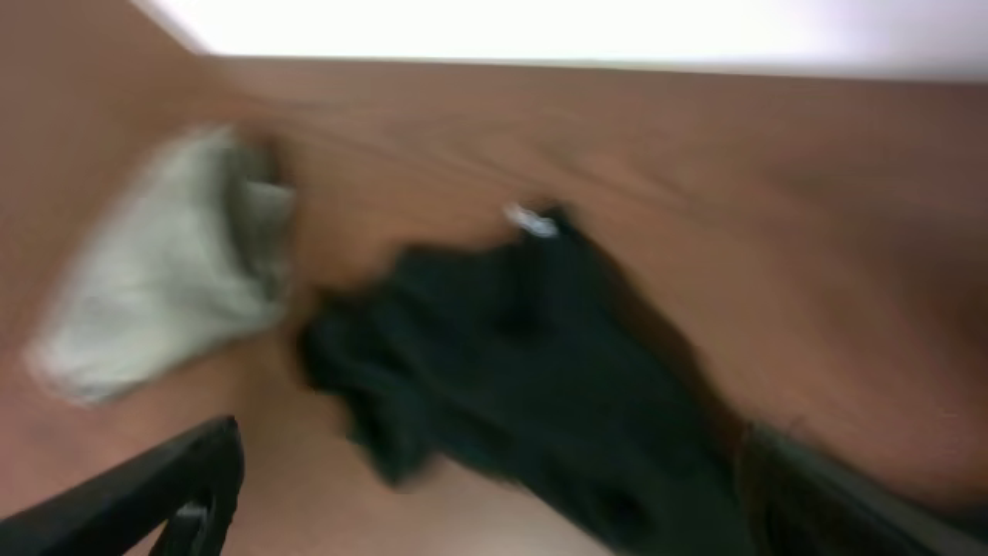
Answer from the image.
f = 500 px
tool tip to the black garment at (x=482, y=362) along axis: 26.6 cm.
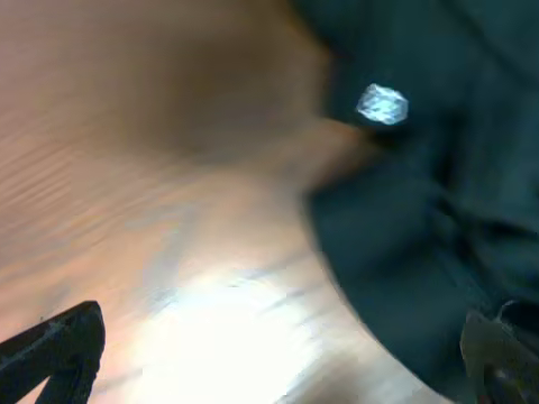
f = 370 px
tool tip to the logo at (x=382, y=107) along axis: 13.1 cm.
